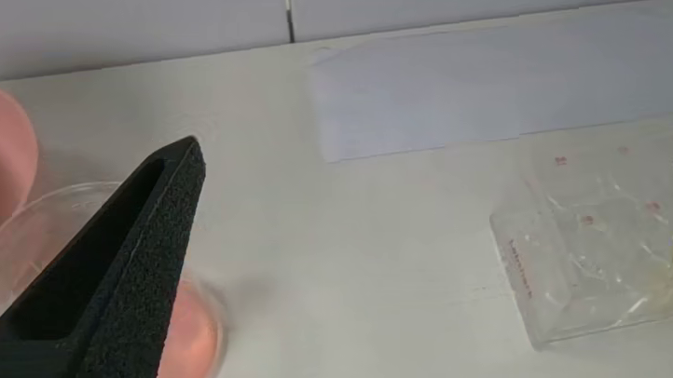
Prompt: How far is the spot at (604, 259) from me, looking through this camera? Tell me briefly.
Response: Somewhere near 348mm.

Prompt: Using depth, how far is the spot at (20, 6) from the spot at (602, 327)? Tell me briefly.
Response: roughly 411mm

Prompt: If you stretched a string from the spot at (577, 269) straight to the spot at (581, 315), how long would it be? Tell me briefly.
Response: Around 27mm, point to point.

